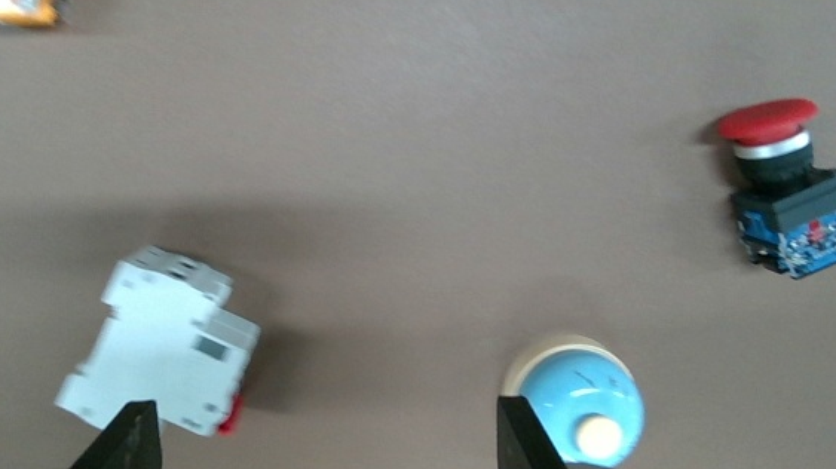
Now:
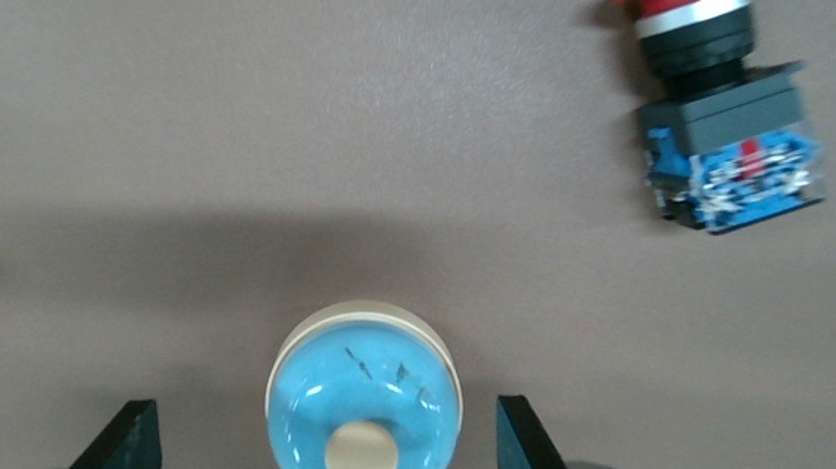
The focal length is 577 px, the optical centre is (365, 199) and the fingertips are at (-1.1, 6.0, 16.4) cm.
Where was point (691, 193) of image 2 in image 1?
[779, 254]
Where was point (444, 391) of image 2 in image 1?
[636, 392]
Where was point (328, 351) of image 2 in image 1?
[564, 372]
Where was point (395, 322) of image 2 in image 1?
[594, 349]
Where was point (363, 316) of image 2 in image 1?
[574, 347]
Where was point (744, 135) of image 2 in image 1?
[811, 218]
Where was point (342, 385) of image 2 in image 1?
[579, 393]
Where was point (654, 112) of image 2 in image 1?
[749, 203]
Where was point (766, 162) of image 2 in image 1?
[826, 233]
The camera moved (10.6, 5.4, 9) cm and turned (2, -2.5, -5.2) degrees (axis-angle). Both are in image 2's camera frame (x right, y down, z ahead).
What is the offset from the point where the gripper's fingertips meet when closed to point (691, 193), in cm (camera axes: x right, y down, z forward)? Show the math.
In image 1: (779, 254)
Lens distortion: small
With the camera's turn undone = (779, 254) rotated by (-2, 2.5, 5.2) degrees = (813, 317)
Disparity in y = 317 − 193 = 124 px
Pixels from centre = 317 − 199 = 118 px
Depth = (focal length × move down − pixels from centre × move ahead) ÷ disparity = (577 × 5.4 − 118 × 9) ÷ 124 = (3115.8 − 1062) ÷ 124 = 2053.8 ÷ 124 = 16.6 cm
Right of the camera = (x − centre x) × depth ÷ focal length = (691 − 365) × 16.6 ÷ 577 = 9.4 cm
Down from the camera = (y − centre y) × depth ÷ focal length = (193 − 199) × 16.6 ÷ 577 = -0.2 cm
From the fingertips = (right, down, depth) − fingertips = (9.4, -0.2, 16.6) − (-1.1, 6.0, 16.4) = (10.5, -6.2, 0.2) cm
Is that point where the fingertips would close? no
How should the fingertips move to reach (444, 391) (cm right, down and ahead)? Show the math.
In image 1: (636, 392)
Lens distortion: small
With the camera's turn undone = (636, 392) rotated by (-2, 2.5, 5.2) degrees = (651, 445)
Disparity in x = 651 − 444 = 207 px
Pixels from centre = 651 − 365 = 286 px
Depth = (focal length × move right − pixels from centre × move ahead) ÷ disparity = (577 × 10.6 − 286 × 9) ÷ 207 = (6116.2 − 2574) ÷ 207 = 3542.2 ÷ 207 = 17.1 cm
Right of the camera = (x − centre x) × depth ÷ focal length = (444 − 365) × 17.1 ÷ 577 = 2.3 cm
Down from the camera = (y − centre y) × depth ÷ focal length = (391 − 199) × 17.1 ÷ 577 = 5.7 cm
From the fingertips = (right, down, depth) − fingertips = (2.3, 5.7, 17.1) − (-1.1, 6.0, 16.4) = (3.4, -0.3, 0.7) cm
Is that point where the fingertips would close? maybe
